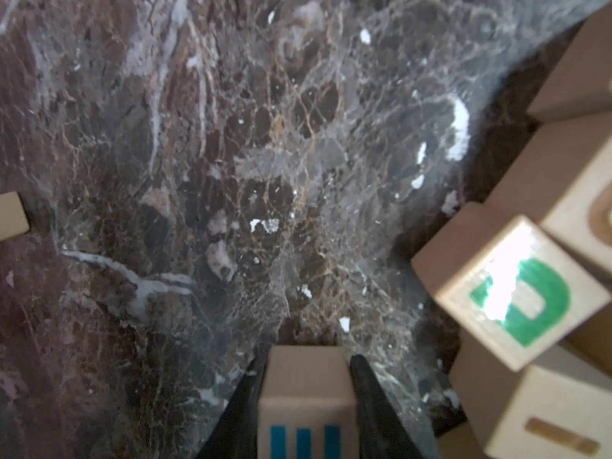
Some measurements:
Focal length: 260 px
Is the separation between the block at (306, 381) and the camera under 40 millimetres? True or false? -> False.
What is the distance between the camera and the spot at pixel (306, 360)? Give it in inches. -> 3.7
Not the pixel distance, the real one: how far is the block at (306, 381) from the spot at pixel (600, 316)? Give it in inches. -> 3.7
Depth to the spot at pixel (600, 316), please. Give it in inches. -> 3.2
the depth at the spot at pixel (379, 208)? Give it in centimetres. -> 9.7
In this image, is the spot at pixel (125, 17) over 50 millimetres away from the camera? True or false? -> True.
